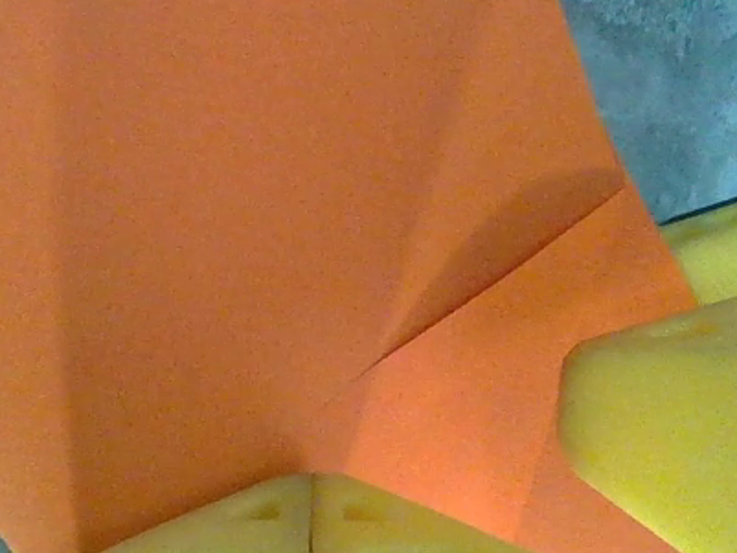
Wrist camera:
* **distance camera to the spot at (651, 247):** 119 millimeters
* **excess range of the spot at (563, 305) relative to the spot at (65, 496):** 46 millimeters
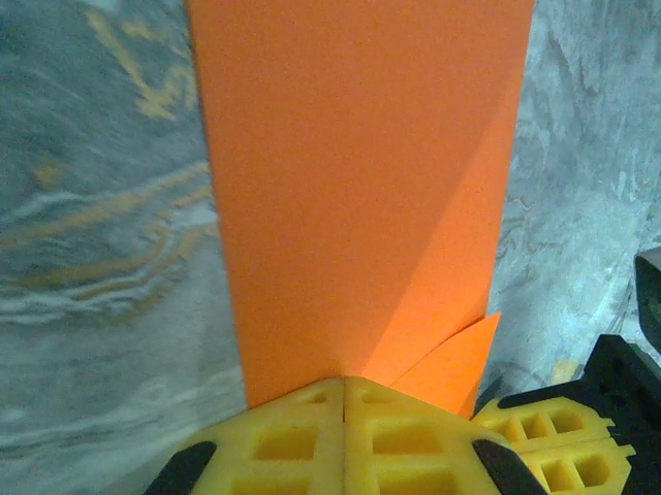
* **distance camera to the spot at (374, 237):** 88 millimeters
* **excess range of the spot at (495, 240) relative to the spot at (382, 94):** 64 millimeters
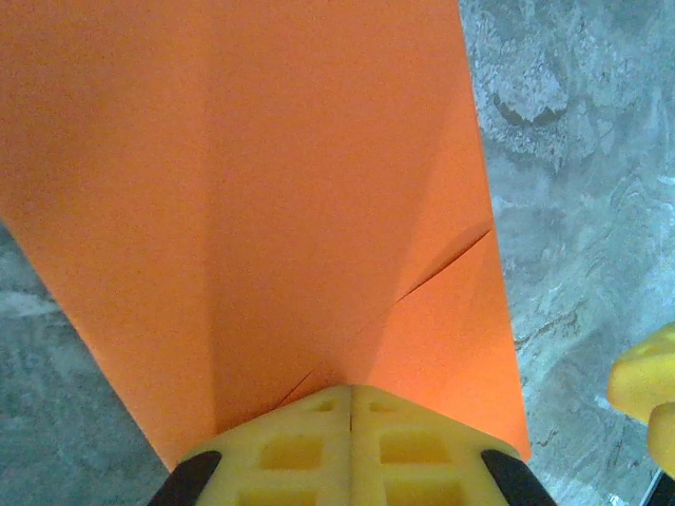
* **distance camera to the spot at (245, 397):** 78 millimeters
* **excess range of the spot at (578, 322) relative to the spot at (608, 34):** 22 millimeters
